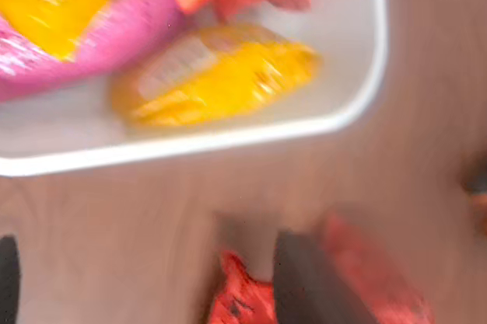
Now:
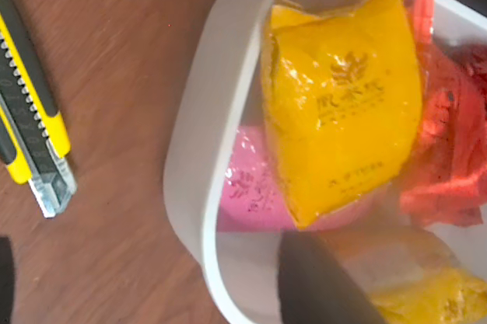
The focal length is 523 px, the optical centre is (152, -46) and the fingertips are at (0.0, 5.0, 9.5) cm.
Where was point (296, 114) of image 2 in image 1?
out of view
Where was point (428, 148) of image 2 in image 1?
out of view
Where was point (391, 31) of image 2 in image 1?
out of view
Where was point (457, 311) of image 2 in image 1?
[270, 81]
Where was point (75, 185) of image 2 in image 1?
out of view
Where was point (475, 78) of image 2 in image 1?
out of view
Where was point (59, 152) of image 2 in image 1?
out of view
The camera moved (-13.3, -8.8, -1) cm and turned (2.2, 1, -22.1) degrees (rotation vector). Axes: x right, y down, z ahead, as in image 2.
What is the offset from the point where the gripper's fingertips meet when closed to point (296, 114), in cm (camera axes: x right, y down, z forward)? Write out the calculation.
In image 1: out of view, so can't triangulate
Depth ≈ 21.2 cm
Right of the camera ≈ 5.8 cm
Down from the camera ≈ 6.1 cm
Offset = (right, down, depth) − fingertips = (5.8, 6.1, 21.2) − (0.0, 5.0, 9.5) = (5.8, 1.1, 11.7) cm
Between the fingers? no
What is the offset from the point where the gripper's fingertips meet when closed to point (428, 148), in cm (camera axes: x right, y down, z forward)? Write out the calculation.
In image 1: out of view, so can't triangulate
Depth ≈ 27.1 cm
Right of the camera ≈ 14.3 cm
Down from the camera ≈ 9.4 cm
Offset = (right, down, depth) − fingertips = (14.3, 9.4, 27.1) − (0.0, 5.0, 9.5) = (14.3, 4.4, 17.6) cm
Between the fingers? no
